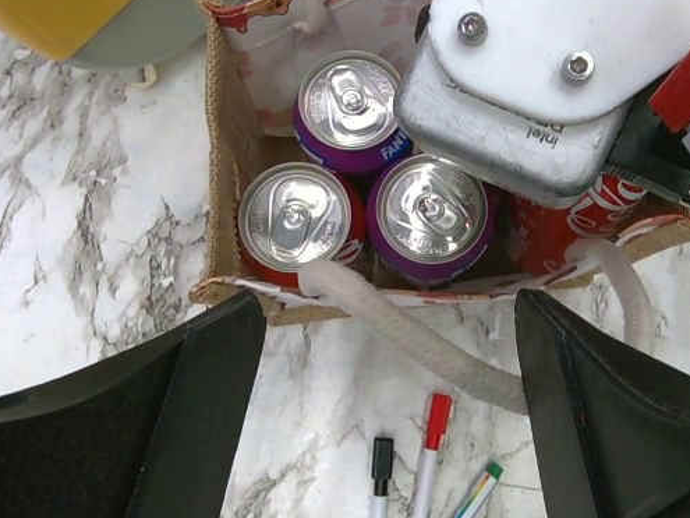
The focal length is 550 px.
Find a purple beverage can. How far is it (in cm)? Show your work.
Pixel: (430, 212)
Edges: (375, 184), (481, 255)
Size in pixels = sqrt((481 - 375)^2 + (255 - 184)^2) = 128 px
Real size ≈ 6.1 cm
Distance = focal length * real size / size in pixels = 550 * 6.1 / 128 = 26.2 cm
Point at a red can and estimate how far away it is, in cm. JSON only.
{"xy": [538, 233], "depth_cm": 26.4}
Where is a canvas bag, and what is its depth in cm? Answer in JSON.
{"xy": [358, 0], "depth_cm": 28.6}
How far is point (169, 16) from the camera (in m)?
0.34
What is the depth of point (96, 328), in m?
0.36
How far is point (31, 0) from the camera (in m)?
0.26
